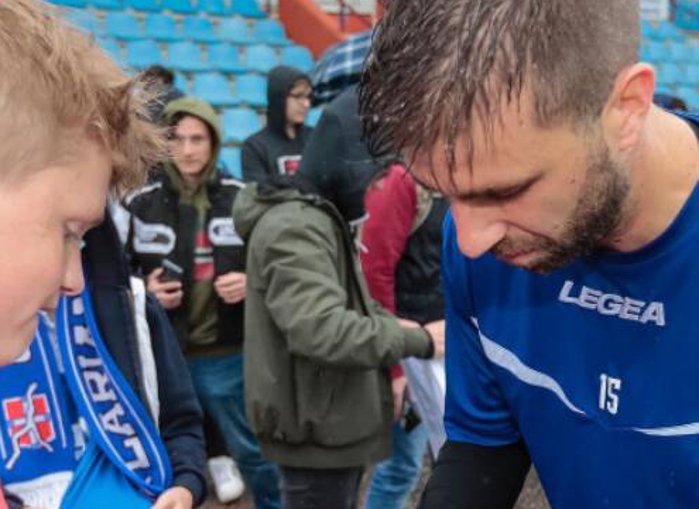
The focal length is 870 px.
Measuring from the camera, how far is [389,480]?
316 centimetres

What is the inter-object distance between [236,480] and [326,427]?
5.65ft

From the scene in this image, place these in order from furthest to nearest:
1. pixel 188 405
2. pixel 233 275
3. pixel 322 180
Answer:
1. pixel 233 275
2. pixel 322 180
3. pixel 188 405

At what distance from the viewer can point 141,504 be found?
70.9 inches

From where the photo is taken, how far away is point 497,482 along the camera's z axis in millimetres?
1533

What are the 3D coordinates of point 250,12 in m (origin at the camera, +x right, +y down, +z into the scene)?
(-1.26, -3.07, 11.03)

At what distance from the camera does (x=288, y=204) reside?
8.27ft

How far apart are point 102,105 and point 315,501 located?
1.86 meters

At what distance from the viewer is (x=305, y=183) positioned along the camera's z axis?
2.53 metres

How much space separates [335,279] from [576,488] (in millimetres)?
1272

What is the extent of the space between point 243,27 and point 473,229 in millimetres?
9630

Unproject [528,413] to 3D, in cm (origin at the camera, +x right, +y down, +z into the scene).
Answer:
(28, 25, 139)

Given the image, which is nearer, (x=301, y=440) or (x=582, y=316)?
(x=582, y=316)

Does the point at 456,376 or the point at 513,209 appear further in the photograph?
the point at 456,376

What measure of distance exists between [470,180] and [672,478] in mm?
503

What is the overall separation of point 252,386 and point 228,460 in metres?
1.70

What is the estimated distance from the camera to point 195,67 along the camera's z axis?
29.0 ft

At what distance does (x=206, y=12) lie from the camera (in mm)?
10752

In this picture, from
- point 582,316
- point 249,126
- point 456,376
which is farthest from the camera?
point 249,126

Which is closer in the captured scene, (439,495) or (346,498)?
(439,495)

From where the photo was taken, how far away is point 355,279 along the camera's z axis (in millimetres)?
2635

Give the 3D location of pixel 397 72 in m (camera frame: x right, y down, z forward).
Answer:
(0.06, -0.22, 1.07)

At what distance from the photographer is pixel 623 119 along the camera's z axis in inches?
43.2
